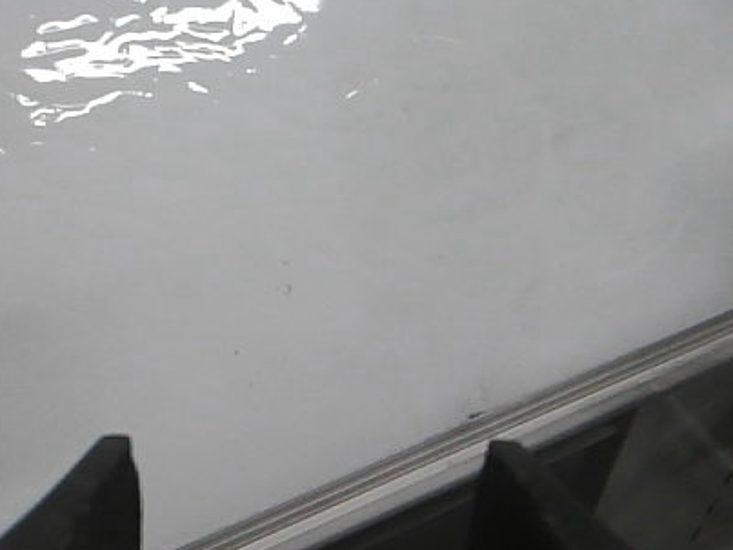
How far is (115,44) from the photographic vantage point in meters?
0.250

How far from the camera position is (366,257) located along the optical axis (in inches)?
11.60

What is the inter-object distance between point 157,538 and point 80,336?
0.073 m

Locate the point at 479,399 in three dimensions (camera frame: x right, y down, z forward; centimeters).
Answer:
(4.0, 4.4, 32.6)

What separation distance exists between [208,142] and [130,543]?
0.178 meters

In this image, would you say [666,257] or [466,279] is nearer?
[466,279]

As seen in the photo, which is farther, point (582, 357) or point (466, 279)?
point (582, 357)

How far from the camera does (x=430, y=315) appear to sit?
309 millimetres

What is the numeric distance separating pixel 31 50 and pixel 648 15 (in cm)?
20.5

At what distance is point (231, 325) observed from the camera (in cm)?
28.1

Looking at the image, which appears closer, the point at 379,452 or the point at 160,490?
the point at 160,490

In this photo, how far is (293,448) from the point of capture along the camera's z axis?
300mm

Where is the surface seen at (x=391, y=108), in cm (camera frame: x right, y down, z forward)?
(0.8, -5.3, 28.7)

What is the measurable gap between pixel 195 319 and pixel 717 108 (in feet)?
0.671

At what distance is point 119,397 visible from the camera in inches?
10.68

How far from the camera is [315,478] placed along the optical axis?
0.307 meters

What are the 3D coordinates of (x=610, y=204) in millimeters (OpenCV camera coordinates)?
(87, -25, 328)

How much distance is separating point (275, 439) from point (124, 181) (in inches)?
3.89

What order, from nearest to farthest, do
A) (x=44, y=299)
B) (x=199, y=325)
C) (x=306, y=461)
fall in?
(x=44, y=299) < (x=199, y=325) < (x=306, y=461)

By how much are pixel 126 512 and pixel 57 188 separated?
6.70 inches

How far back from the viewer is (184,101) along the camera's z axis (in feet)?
0.855

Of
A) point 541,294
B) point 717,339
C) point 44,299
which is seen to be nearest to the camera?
point 44,299

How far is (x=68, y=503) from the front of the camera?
0.299 feet
